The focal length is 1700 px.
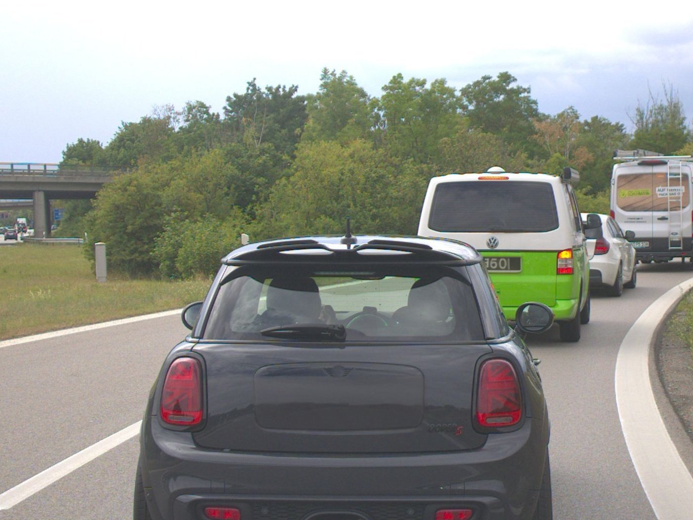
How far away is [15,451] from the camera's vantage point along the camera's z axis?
1089 cm

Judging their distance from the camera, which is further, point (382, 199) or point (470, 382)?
point (382, 199)

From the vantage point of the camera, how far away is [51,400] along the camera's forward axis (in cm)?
1376

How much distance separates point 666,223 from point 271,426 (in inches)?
1243

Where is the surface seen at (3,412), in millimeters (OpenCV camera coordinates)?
(-2603, 1150, 12986)

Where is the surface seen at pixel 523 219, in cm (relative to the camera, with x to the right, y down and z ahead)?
(195, -44, 1866)

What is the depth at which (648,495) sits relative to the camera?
924 cm

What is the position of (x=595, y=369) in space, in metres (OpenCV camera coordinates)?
(2.40, 1.05, 16.33)

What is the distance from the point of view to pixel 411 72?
70796mm

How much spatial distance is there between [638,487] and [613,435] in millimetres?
2210

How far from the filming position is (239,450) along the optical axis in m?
6.63

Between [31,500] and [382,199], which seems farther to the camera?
[382,199]

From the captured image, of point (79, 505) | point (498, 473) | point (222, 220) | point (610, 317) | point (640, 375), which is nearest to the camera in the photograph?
point (498, 473)

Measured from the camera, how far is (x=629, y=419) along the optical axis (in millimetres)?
12434

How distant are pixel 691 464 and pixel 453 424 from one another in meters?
3.86

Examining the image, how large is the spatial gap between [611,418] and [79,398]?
14.4 feet

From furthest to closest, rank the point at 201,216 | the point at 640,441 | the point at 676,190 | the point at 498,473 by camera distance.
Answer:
the point at 201,216, the point at 676,190, the point at 640,441, the point at 498,473

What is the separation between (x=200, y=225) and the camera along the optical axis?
54503 millimetres

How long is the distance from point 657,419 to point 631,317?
11.1 m

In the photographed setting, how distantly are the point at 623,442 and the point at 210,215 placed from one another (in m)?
50.4

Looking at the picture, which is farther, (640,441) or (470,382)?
(640,441)

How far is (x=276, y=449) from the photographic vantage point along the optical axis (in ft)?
21.7

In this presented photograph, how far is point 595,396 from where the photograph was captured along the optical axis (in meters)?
14.0
